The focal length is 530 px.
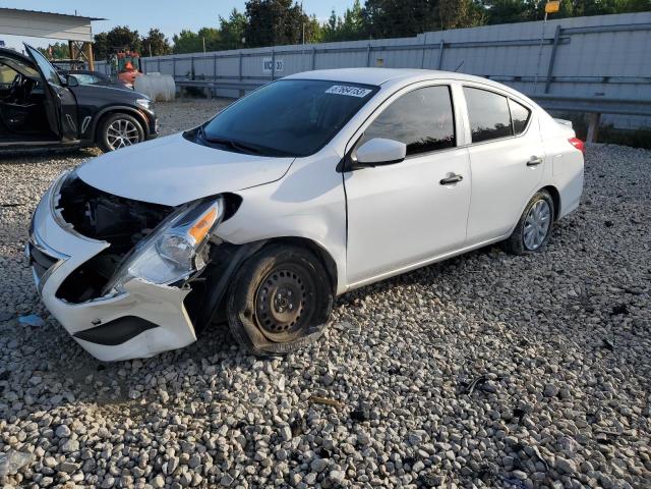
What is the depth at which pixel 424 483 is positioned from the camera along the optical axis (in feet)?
8.06

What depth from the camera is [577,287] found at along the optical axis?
183 inches

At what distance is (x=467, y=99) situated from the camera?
4305 mm

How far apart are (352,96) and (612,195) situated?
560 cm

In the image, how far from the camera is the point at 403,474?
2.50 meters

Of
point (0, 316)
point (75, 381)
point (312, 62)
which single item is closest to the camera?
point (75, 381)

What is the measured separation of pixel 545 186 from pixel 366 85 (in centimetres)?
234

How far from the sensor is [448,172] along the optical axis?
13.1 ft

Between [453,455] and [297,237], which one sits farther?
[297,237]

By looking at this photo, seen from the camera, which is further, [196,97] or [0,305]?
[196,97]

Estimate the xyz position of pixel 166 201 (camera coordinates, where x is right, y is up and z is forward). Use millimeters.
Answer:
(-878, 238, 2908)

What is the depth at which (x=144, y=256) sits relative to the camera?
2766 millimetres

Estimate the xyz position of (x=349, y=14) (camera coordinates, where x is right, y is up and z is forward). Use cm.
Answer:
(263, 2522, 5797)

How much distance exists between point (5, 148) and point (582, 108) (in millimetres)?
11143

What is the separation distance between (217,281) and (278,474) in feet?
3.49

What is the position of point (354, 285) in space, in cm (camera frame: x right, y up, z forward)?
(20, -28, 363)

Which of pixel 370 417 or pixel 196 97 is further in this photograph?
pixel 196 97

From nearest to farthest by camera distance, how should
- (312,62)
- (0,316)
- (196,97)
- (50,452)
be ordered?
1. (50,452)
2. (0,316)
3. (312,62)
4. (196,97)

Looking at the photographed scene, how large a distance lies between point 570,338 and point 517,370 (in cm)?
69

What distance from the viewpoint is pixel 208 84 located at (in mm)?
22984

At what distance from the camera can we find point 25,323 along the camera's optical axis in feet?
11.5

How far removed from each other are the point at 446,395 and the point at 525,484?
2.26ft

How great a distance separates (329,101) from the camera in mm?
3846
